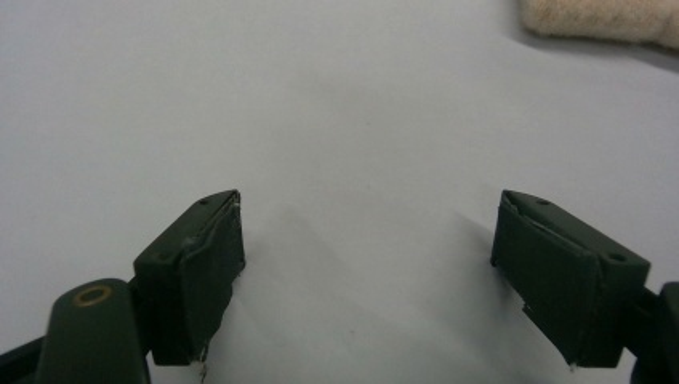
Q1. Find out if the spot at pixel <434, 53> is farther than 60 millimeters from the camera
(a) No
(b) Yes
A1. (b)

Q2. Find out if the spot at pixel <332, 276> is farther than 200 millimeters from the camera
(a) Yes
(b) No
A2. (b)

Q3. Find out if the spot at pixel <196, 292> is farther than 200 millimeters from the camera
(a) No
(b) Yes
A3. (a)

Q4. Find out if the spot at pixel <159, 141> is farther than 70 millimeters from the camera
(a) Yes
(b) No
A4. (a)

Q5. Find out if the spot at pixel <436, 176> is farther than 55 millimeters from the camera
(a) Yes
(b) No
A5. (a)

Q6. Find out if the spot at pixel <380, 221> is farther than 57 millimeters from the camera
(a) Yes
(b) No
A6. (a)

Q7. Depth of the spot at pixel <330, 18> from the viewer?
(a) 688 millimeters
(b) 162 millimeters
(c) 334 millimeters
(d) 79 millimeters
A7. (b)

